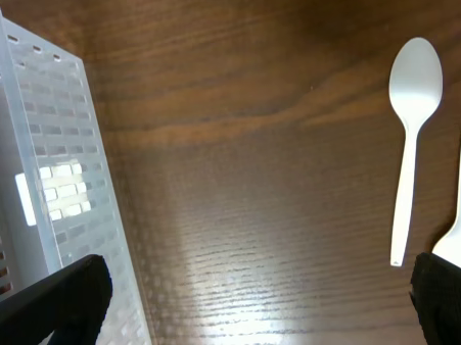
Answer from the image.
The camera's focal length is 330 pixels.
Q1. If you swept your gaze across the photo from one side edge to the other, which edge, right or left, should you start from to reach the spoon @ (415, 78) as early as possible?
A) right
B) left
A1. A

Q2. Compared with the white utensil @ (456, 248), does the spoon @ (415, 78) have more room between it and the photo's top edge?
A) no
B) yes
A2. A

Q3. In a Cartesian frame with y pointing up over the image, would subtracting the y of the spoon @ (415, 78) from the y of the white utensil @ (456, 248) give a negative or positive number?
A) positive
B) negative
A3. B

